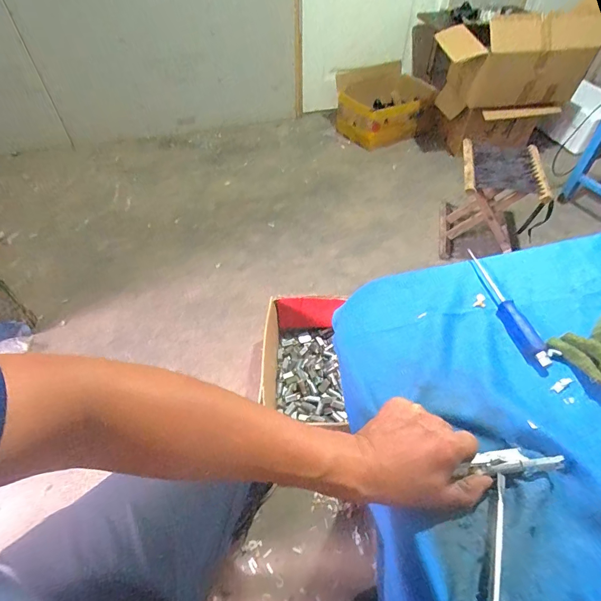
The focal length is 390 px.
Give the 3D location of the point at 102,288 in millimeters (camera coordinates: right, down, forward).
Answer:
(-760, -46, 1487)

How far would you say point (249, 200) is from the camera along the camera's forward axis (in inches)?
66.65

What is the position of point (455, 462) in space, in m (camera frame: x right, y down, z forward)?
(0.131, 0.137, 0.327)

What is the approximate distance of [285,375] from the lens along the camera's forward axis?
1.11 meters

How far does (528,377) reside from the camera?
0.43m

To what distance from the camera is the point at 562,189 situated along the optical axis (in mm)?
1643

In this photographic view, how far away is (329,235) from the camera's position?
1554mm

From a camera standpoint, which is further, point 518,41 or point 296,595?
point 518,41

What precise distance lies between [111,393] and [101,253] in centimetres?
143.9

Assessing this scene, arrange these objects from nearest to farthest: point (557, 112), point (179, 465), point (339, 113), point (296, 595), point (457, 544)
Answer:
point (179, 465)
point (457, 544)
point (296, 595)
point (557, 112)
point (339, 113)

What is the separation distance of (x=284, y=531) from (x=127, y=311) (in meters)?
0.85

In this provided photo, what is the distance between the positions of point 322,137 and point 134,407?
1.96 m

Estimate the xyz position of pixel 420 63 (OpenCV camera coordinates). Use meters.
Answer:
(0.687, -1.358, 2.212)

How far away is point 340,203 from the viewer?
66.71 inches

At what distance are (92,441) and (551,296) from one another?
1.738 ft

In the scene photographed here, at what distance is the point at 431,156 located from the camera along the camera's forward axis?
1.90 meters

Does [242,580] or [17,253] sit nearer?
[242,580]

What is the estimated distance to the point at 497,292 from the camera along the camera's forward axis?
510mm

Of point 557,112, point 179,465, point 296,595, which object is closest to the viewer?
point 179,465

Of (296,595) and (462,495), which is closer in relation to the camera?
(462,495)

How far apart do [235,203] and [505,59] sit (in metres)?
1.24

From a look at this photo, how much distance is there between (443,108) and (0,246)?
195.7 centimetres

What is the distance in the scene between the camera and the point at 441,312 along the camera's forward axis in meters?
0.48
